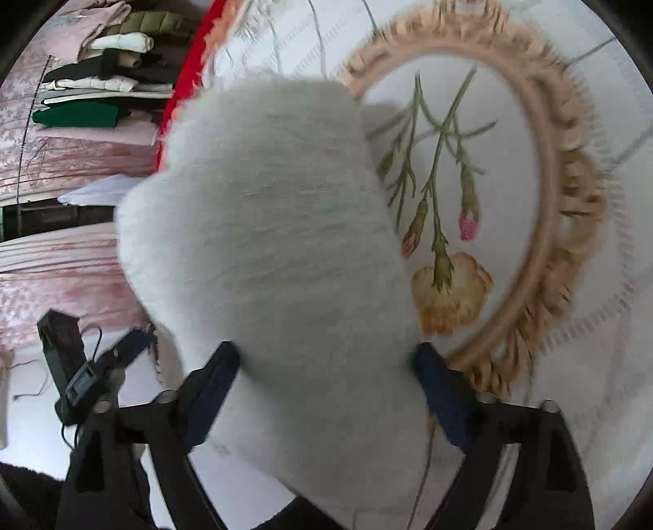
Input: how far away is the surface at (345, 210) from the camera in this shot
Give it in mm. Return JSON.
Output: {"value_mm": 103}
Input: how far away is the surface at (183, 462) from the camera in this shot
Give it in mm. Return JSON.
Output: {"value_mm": 43}
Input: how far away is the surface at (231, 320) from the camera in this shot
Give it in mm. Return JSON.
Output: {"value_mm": 107}
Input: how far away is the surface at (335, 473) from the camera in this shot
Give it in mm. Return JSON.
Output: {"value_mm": 100}
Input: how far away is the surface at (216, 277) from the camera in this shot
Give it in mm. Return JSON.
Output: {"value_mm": 105}
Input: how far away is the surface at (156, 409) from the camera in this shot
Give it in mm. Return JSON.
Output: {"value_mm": 60}
